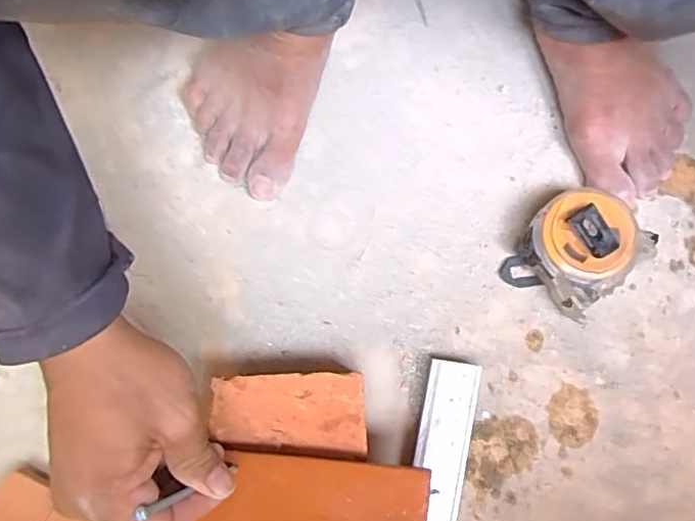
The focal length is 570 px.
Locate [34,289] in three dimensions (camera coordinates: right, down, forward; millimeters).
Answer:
(-137, 13, 256)

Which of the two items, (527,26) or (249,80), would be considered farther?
(527,26)

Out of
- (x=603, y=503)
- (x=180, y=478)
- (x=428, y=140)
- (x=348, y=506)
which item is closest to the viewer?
(x=180, y=478)

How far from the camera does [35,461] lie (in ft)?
1.288

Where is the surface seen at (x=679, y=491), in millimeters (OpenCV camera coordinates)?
(225, 157, 376)

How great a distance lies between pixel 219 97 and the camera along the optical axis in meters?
0.429

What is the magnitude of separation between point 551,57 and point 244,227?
263mm

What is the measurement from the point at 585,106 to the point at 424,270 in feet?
0.538

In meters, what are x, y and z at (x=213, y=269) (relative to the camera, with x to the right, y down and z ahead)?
(-0.098, 0.006, 0.423)

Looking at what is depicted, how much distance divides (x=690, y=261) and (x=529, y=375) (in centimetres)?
14.9

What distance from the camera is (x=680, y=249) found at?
0.419 m

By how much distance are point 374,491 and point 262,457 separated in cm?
6.8

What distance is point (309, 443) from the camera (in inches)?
13.71

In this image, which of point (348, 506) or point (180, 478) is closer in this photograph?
point (180, 478)

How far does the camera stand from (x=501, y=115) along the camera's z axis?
449 millimetres

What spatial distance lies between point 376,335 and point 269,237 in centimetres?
10.8

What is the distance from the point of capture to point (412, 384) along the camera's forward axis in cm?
40.1

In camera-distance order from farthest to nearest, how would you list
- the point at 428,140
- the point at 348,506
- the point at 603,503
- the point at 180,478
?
the point at 428,140
the point at 603,503
the point at 348,506
the point at 180,478

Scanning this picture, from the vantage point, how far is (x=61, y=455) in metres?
0.262

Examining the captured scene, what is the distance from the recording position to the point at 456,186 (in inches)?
17.16

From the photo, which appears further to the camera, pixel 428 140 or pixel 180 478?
pixel 428 140

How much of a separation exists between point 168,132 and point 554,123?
11.80 inches

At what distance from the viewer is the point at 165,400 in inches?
10.68
